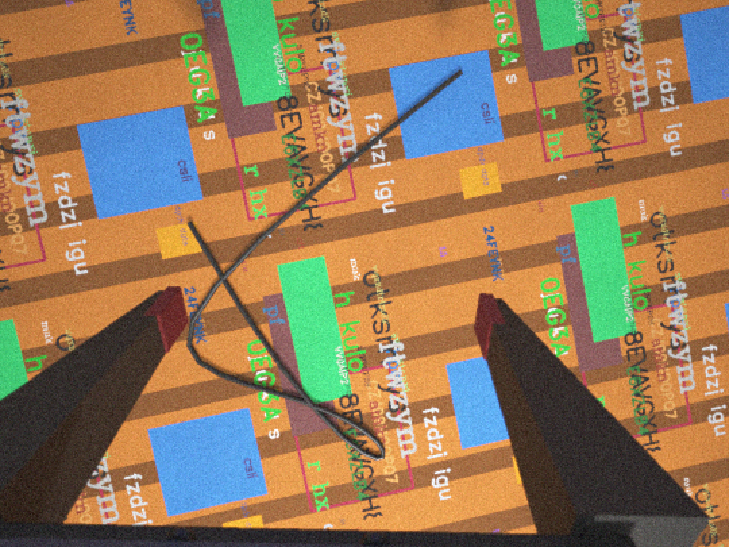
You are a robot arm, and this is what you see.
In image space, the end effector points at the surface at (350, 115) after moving up.
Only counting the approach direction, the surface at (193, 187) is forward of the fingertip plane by 12 centimetres.
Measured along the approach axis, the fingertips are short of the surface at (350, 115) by 14 centimetres.
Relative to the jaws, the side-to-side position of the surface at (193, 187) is 10 centimetres to the left.
